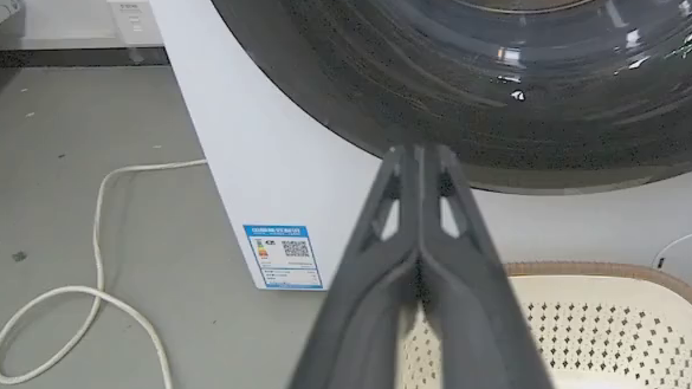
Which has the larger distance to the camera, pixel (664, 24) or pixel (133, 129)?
pixel (133, 129)
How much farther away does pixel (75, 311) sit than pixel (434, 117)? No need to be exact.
34 cm, approximately.
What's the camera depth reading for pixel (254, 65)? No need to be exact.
Looks like 49 cm.
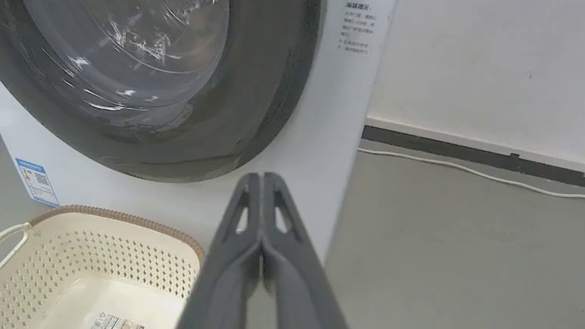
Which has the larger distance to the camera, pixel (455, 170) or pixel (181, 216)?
pixel (455, 170)
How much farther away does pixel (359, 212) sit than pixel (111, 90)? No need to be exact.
35 cm, approximately.
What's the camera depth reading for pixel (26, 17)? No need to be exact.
Looks like 45 cm.
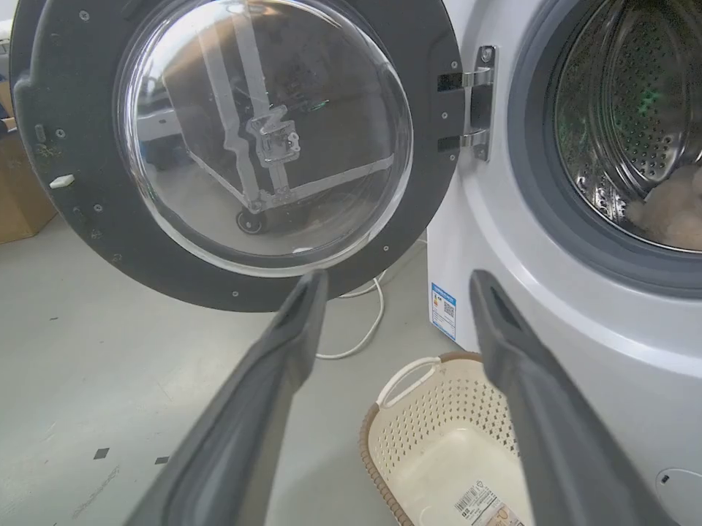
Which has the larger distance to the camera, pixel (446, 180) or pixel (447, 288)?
pixel (447, 288)
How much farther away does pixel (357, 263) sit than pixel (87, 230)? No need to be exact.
10 cm, approximately.
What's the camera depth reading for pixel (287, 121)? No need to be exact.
Looks like 36 cm.
